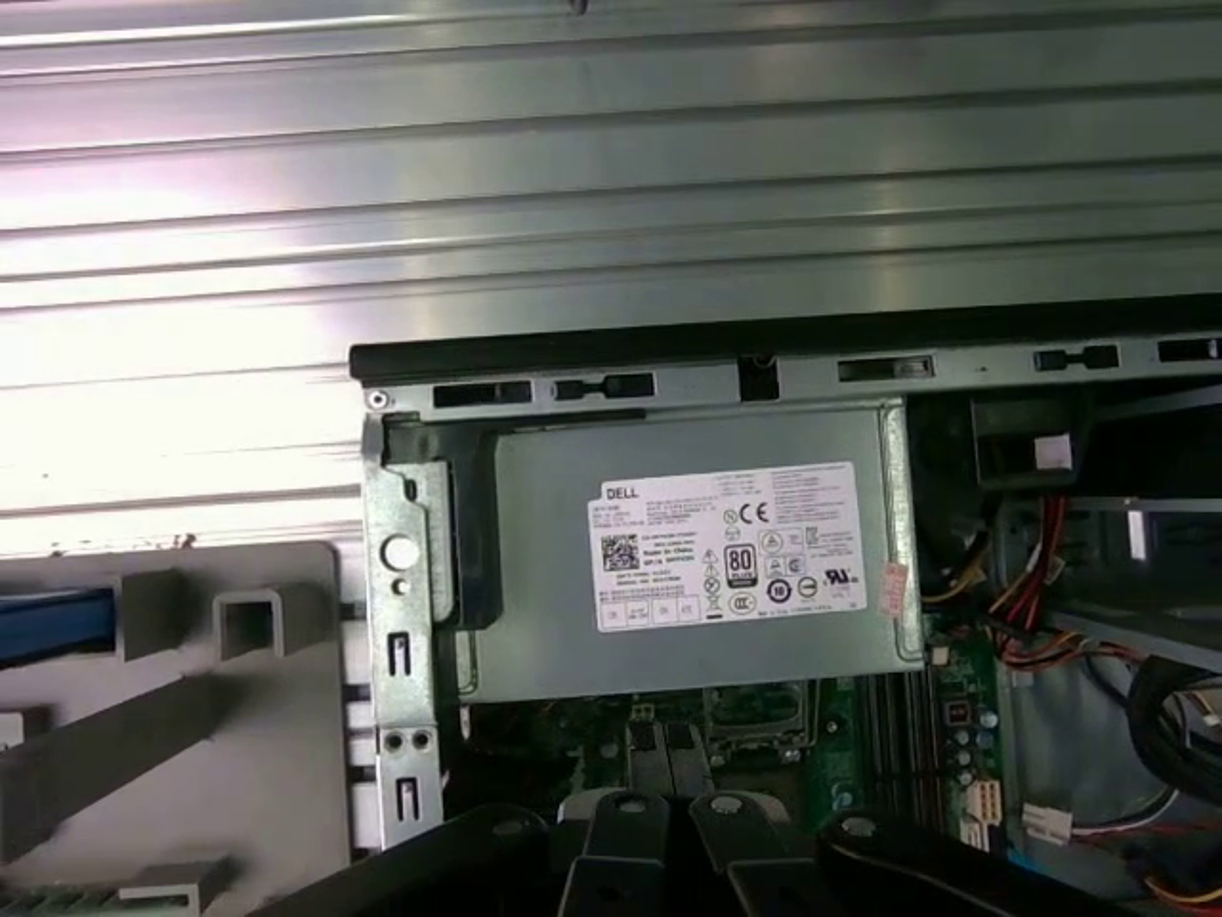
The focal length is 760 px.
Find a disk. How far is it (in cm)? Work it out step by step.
Position in the image: (48, 625)
Edge pixels: (54, 592), (60, 656)
Apparent size = √((60 - 54)² + (656 - 592)²) = 64 px
Physical size ≈ 2.6 cm
Distance from the camera = focal length · physical size / apparent size = 760 · 2.6 / 64 = 30.9 cm
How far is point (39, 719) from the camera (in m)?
0.359
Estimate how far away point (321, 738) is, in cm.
36.4
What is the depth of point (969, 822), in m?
0.349
